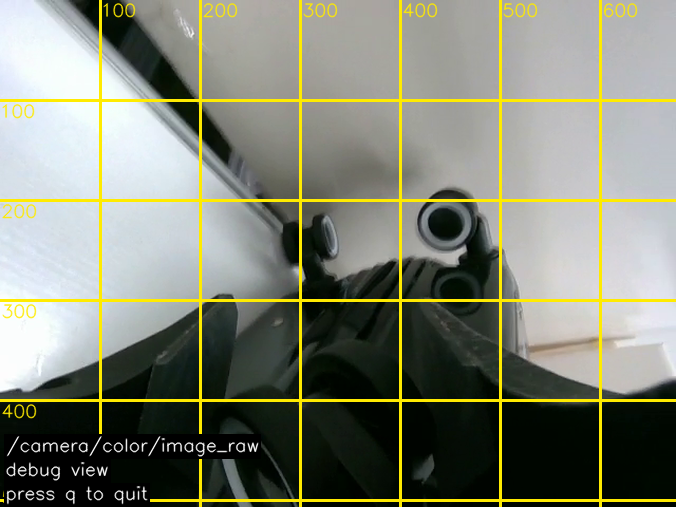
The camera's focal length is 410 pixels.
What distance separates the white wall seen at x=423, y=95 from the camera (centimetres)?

35 centimeters

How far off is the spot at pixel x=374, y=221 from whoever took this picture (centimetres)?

51 centimeters

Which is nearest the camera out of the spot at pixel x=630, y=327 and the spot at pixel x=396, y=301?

The spot at pixel x=396, y=301

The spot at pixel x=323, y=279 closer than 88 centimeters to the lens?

Yes

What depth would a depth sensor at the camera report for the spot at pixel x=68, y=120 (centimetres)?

25 centimeters

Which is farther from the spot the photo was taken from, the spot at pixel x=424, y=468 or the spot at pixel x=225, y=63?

The spot at pixel x=225, y=63

